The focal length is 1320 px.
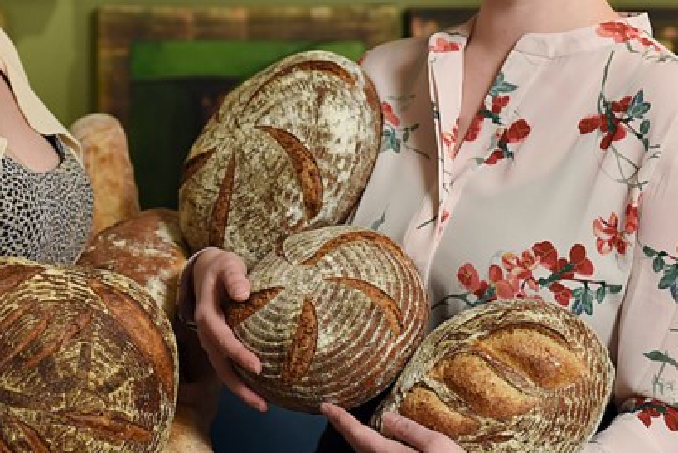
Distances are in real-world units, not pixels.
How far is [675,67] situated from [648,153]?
104 millimetres

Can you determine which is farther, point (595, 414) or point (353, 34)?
point (353, 34)

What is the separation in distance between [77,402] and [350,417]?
25cm

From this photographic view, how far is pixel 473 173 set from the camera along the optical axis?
135cm

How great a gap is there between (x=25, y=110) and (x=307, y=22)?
82 centimetres

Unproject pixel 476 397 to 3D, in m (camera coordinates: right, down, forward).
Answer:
(0.11, 0.14, 1.13)

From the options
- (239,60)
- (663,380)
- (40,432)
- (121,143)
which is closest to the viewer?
(40,432)

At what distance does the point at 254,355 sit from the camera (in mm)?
1182

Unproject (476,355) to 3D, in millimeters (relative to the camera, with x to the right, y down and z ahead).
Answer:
(115, 109, 1145)

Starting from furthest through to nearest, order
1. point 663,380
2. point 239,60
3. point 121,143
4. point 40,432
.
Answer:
point 239,60 > point 121,143 > point 663,380 > point 40,432

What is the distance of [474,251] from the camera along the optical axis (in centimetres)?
130

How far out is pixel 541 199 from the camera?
129cm

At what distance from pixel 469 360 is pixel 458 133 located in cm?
33

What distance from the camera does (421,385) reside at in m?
1.15

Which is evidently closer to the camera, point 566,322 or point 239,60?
point 566,322

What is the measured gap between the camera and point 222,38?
2068mm

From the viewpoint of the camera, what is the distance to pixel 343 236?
1.19 m

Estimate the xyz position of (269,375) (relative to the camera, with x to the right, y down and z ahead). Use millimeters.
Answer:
(-63, 132, 1184)

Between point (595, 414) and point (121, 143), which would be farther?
point (121, 143)

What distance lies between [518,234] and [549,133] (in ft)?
0.36

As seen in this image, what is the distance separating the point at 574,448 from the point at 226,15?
1.09 meters

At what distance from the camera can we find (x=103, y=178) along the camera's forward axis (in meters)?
1.52

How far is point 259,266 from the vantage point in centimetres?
121
